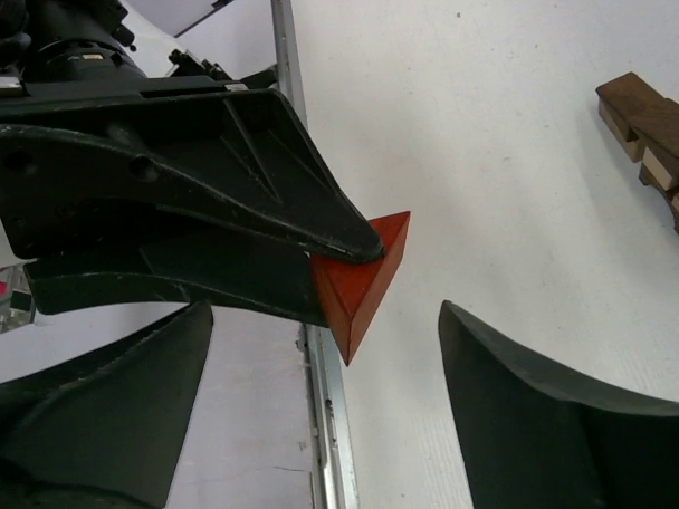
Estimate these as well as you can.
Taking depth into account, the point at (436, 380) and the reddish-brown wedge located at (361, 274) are 10 in apart.
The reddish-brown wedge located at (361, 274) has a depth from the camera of 6 in.
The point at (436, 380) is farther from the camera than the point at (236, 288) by 8 in.
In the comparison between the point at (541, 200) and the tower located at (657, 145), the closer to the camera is the tower located at (657, 145).
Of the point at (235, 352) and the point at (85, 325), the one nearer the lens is the point at (235, 352).
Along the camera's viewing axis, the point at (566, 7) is 17 in out.
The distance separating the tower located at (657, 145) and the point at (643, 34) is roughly 7 in.
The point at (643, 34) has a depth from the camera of 15 in.
